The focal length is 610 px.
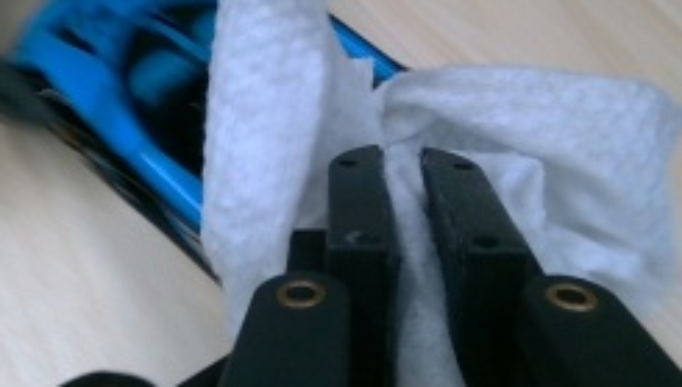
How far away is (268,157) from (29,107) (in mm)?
73

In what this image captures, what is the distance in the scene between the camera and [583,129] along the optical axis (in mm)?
98

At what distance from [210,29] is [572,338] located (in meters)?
0.12

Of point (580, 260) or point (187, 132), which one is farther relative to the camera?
point (187, 132)

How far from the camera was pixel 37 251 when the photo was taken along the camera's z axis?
14.1 cm

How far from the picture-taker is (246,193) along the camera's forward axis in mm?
89

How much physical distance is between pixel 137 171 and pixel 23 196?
3.8cm

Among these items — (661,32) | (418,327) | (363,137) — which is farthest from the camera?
(661,32)

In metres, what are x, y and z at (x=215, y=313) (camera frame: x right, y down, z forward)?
(-0.028, 0.027, 0.137)

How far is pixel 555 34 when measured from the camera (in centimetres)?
18.0

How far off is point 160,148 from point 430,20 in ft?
0.30

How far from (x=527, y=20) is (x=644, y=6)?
0.04 meters

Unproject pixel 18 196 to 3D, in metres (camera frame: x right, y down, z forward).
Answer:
(-0.078, 0.001, 0.147)

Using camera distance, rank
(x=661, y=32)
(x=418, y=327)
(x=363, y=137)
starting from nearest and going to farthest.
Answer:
(x=418, y=327), (x=363, y=137), (x=661, y=32)

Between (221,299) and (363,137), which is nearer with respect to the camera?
(363,137)

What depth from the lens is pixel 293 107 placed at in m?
0.09

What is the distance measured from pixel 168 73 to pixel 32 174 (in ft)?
0.15

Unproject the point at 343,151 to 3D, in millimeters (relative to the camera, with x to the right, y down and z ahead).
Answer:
(0, -7, 96)

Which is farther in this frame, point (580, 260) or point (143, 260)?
point (143, 260)

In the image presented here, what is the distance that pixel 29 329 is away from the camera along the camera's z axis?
0.13 m

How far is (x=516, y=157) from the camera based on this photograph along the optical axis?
100mm

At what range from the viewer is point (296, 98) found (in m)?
0.09

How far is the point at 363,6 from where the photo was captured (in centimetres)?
18.1
